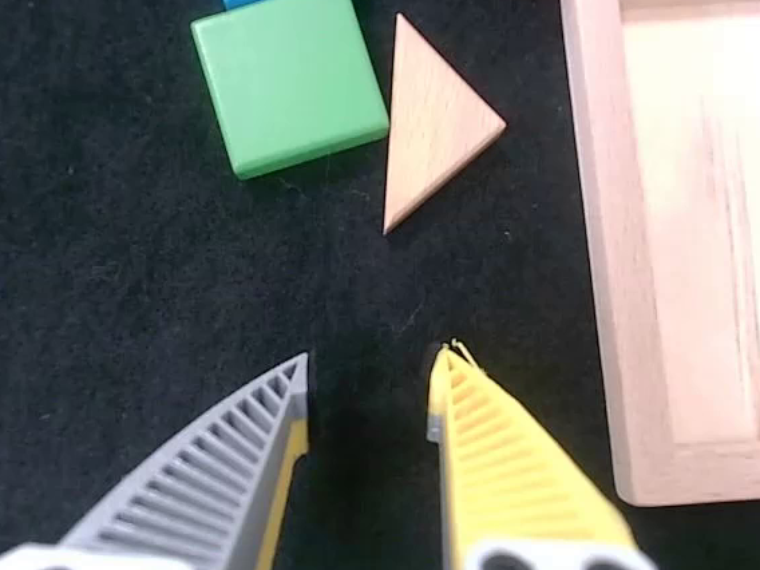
For this image, determine the depth of the plain wooden triangle at column 435, row 119. Reply in plain English. I'd say 13.1 cm.
Check whether the green square at column 287, row 74 measures more than 6.1 cm from side to side. No
Estimate how far from the lens the green square at column 287, row 74 is. Reply in plain English. Somewhere near 13.1 cm.
